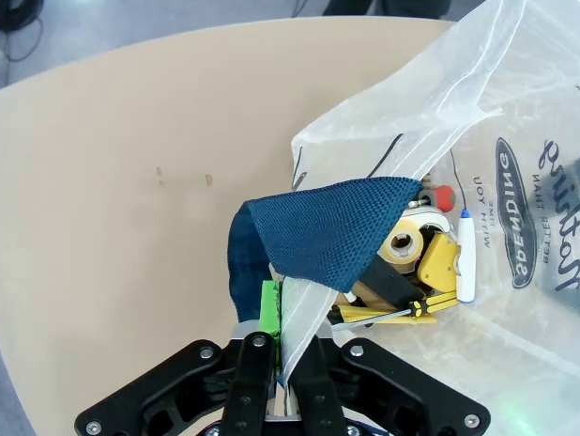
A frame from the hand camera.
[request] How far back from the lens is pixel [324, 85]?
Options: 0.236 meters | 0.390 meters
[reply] 0.390 meters
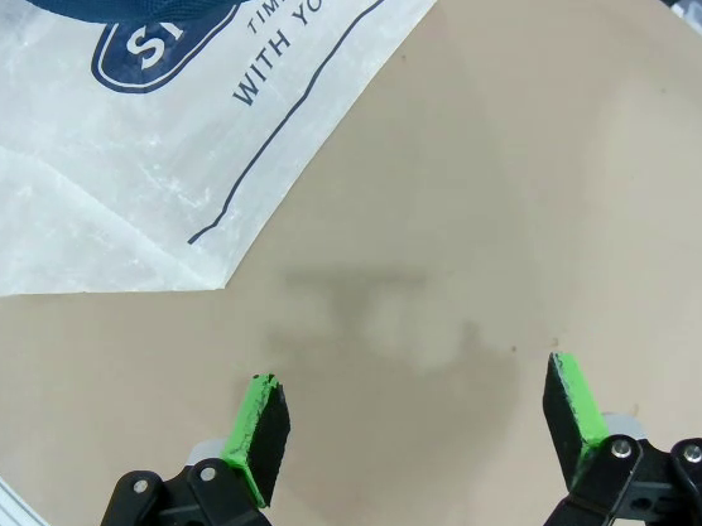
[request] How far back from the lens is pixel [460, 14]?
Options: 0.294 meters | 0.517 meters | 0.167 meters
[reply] 0.294 meters
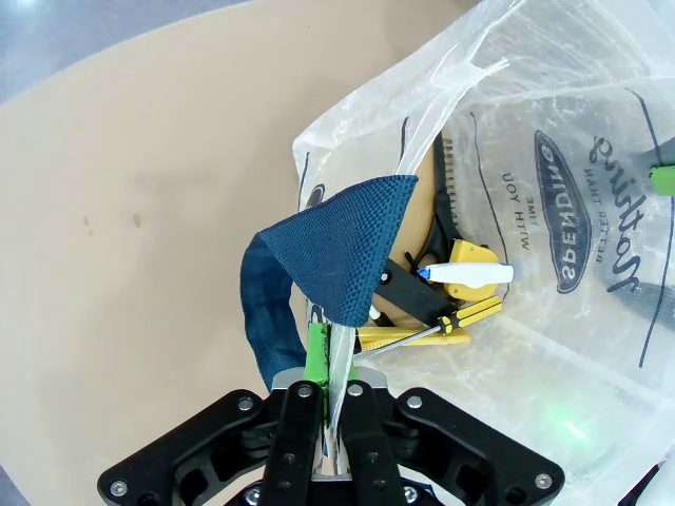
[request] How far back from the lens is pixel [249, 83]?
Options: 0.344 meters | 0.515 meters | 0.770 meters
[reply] 0.344 meters
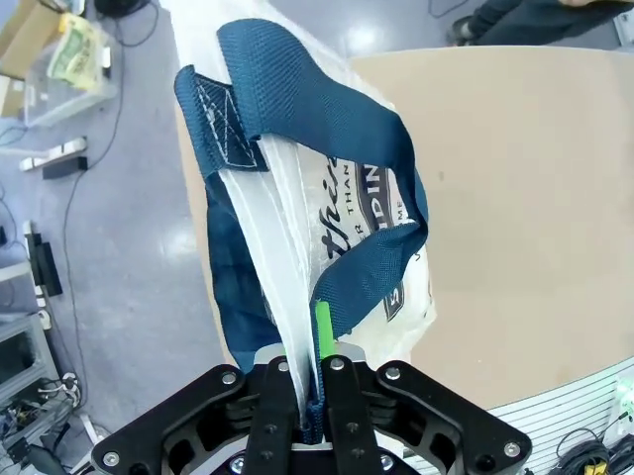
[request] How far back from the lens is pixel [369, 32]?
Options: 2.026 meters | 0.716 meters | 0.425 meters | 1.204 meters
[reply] 1.204 meters
